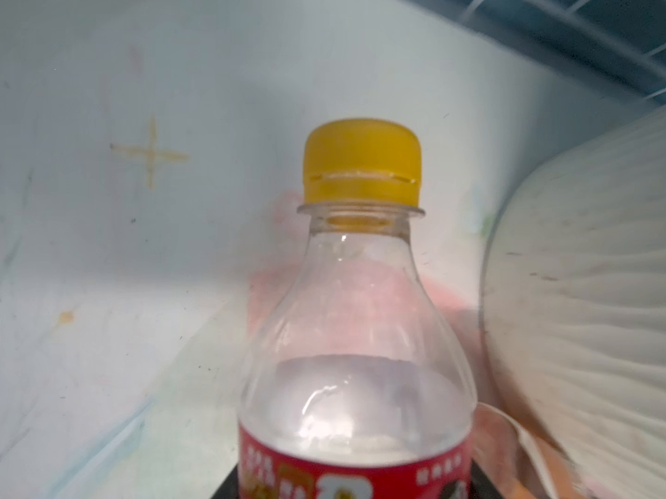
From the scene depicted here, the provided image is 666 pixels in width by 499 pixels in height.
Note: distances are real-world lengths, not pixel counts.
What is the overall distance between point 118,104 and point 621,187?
0.751 ft

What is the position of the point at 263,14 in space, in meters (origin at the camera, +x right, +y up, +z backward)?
(-0.035, 0.113, -0.176)

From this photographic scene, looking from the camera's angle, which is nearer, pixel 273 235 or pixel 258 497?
pixel 258 497

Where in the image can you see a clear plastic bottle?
[354,309]

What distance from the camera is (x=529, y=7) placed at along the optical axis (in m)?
0.233

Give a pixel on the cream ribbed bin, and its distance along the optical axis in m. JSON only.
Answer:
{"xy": [644, 285], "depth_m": 0.113}

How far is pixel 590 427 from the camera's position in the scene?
13.6 centimetres

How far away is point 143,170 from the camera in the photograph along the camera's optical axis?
0.154 m

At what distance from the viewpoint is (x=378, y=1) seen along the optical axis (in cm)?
19.7

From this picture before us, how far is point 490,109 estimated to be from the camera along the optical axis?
21.7 cm

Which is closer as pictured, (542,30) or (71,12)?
(71,12)

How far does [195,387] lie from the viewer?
0.151m

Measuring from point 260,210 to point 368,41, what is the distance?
0.377 ft

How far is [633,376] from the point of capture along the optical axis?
11.5 cm

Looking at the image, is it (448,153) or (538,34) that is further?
(538,34)

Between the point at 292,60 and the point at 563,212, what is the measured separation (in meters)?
0.163

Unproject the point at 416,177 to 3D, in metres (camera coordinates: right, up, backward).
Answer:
(0.022, 0.017, -0.084)

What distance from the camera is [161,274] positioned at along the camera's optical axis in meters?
0.151

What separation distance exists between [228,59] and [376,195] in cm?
13.4
